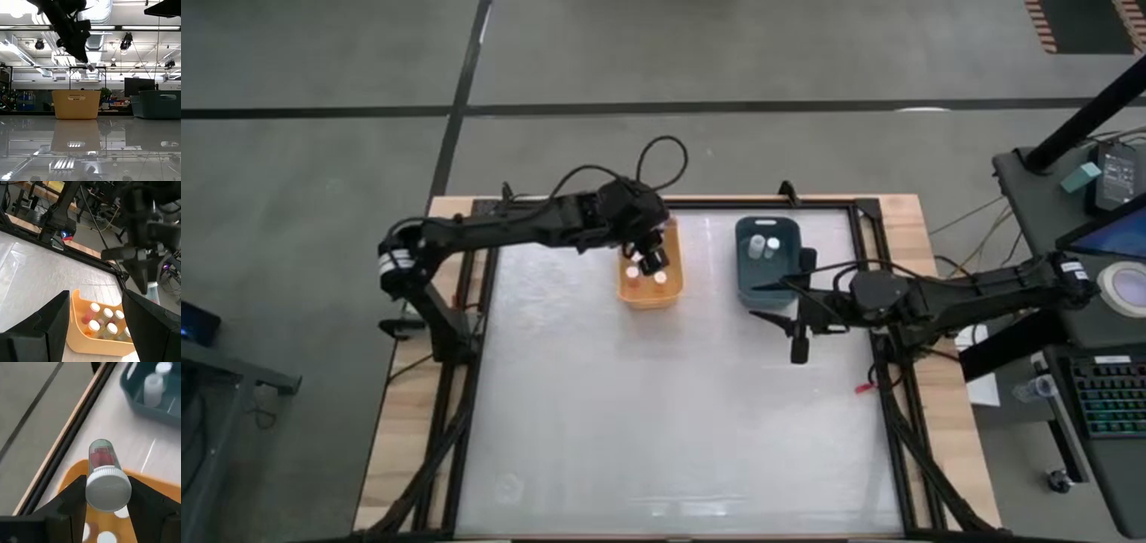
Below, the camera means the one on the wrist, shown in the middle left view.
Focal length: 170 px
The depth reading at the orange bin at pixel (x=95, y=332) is 0.363 m.
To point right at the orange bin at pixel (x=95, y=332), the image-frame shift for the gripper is down.
